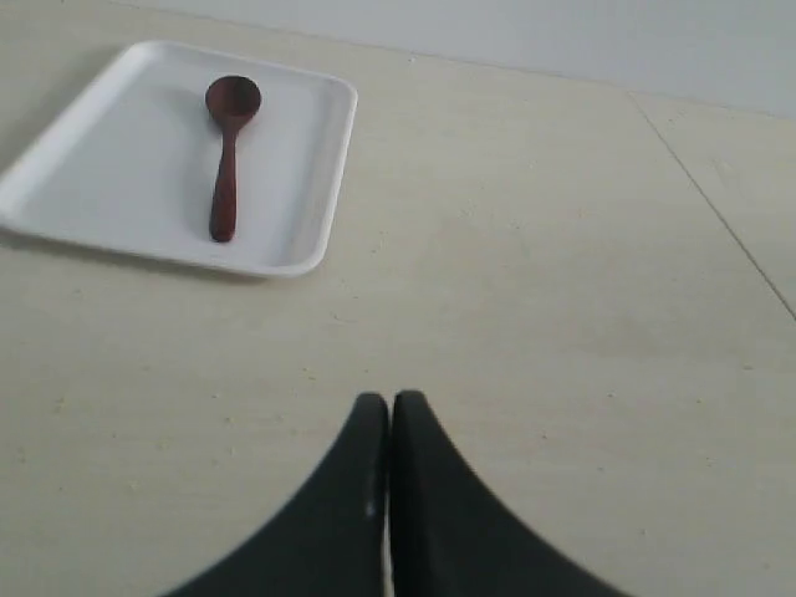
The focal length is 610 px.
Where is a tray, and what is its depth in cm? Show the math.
Position in the image: (117, 177)
Edges: (49, 129), (339, 185)
Apparent size = √((339 - 49)² + (185 - 129)²) = 295 px
True size ≈ 19.7 cm
Depth = focal length · true size / apparent size = 610 · 19.7 / 295 = 40.7 cm
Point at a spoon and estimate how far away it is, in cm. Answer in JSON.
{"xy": [233, 98], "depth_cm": 48.1}
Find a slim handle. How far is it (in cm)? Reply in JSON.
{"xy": [225, 195], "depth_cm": 40.1}
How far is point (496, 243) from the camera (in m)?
0.435
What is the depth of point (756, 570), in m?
0.284
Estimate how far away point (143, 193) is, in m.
0.397
